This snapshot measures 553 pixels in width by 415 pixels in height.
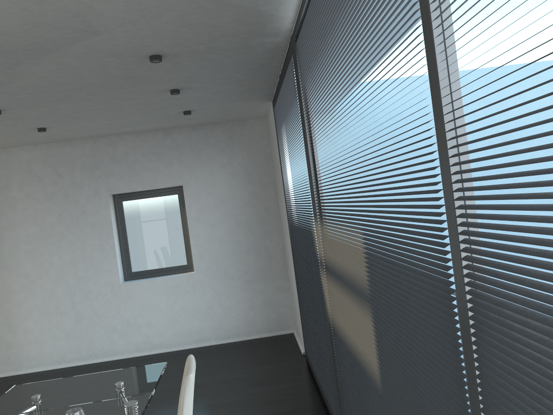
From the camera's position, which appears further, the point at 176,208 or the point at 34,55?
the point at 176,208

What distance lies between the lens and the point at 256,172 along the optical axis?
19.5ft

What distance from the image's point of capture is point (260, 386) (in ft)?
14.3

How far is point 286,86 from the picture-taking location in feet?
12.0

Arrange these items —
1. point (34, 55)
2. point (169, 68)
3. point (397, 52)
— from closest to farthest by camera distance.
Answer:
point (397, 52), point (34, 55), point (169, 68)

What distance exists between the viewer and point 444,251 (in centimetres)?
115

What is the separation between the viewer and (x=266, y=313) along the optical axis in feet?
19.6

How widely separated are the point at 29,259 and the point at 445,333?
568 cm

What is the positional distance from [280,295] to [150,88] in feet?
10.2

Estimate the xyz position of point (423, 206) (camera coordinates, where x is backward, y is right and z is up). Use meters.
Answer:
(-1.24, 0.38, 0.00)

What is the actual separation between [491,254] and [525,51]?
0.38 metres

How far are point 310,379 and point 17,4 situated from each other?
3.63 metres

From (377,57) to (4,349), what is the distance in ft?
19.5

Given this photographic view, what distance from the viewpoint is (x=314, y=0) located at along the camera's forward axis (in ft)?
7.42

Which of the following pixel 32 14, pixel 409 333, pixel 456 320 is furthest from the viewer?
pixel 32 14

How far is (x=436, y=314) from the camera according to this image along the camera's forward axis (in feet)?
4.04

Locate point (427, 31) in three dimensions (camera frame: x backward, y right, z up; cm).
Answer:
(-107, 34, 39)

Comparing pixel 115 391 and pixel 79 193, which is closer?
pixel 115 391

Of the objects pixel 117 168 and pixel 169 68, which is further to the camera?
pixel 117 168

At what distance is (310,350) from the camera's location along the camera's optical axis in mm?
4420

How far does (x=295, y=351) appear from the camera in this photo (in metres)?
5.23

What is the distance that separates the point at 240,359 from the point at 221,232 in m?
1.54

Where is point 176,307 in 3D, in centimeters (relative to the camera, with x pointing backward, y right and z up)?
(-588, -123, -122)
